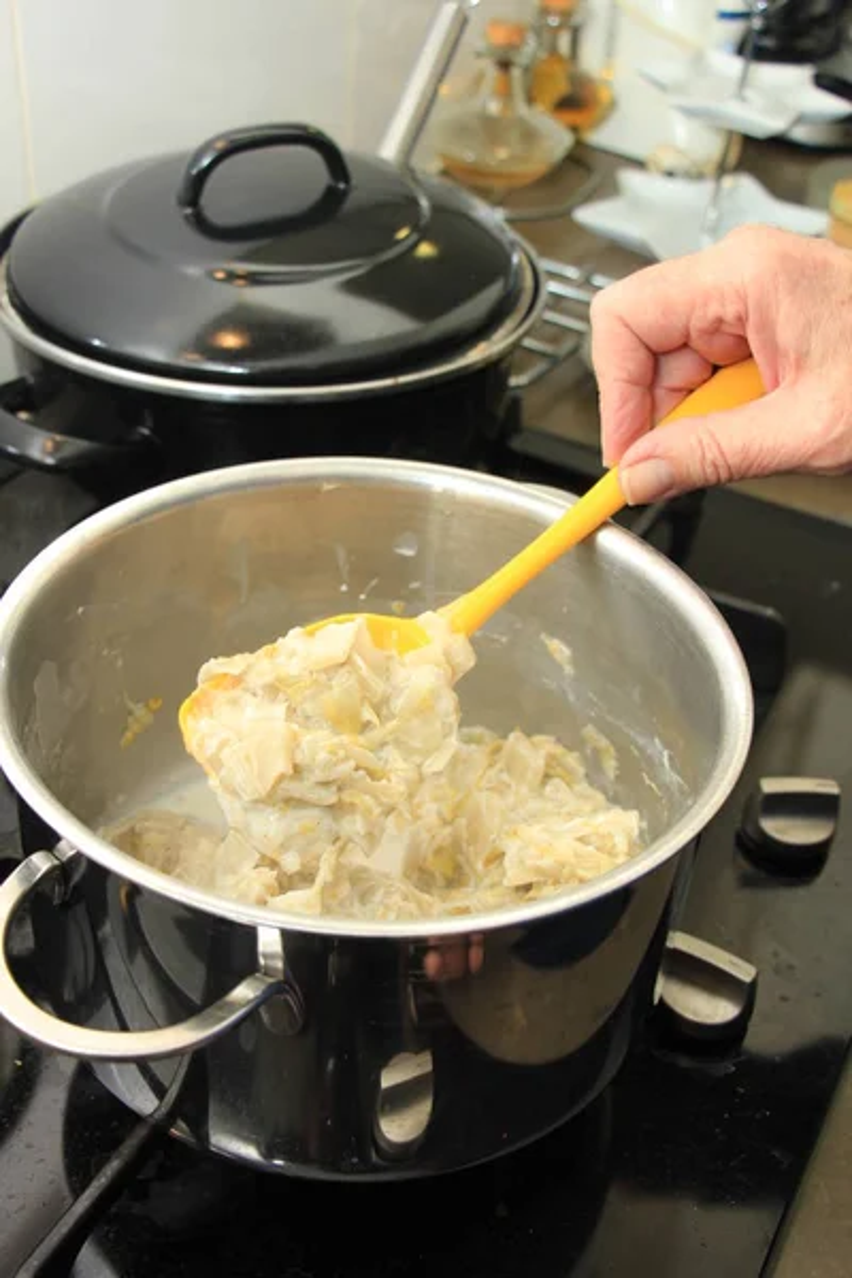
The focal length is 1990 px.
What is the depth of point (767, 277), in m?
0.814
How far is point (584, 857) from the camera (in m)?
0.779
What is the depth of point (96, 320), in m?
0.875
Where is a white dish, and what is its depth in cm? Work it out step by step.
Location: (684, 211)
Edges: (574, 214), (825, 214)
Size in pixels = 825 - 574 = 251 px
Physical size ≈ 17.0 cm
Distance from the camera = focal length · physical size / size in pixels = 1990 · 17.0 / 251 = 134.8 cm
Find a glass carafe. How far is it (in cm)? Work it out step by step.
Location: (501, 124)
Edges: (495, 199), (512, 22)
Size in pixels = √((512 - 495)² + (199 - 22)²) = 178 px
Physical size ≈ 12.4 cm
Distance from the camera = focal length · physical size / size in pixels = 1990 · 12.4 / 178 = 138.6 cm
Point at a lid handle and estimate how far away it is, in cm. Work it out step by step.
Location: (258, 143)
Edges: (184, 171), (335, 145)
Size in pixels = √((335 - 184)² + (171 - 145)²) = 153 px
Physical size ≈ 6.9 cm
Distance from the camera = focal length · physical size / size in pixels = 1990 · 6.9 / 153 = 89.7 cm
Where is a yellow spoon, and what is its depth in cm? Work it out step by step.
Location: (561, 531)
Edges: (386, 650), (757, 373)
Size in pixels = √((757 - 386)² + (650 - 373)²) = 463 px
Physical size ≈ 18.9 cm
Distance from the camera = focal length · physical size / size in pixels = 1990 · 18.9 / 463 = 81.2 cm
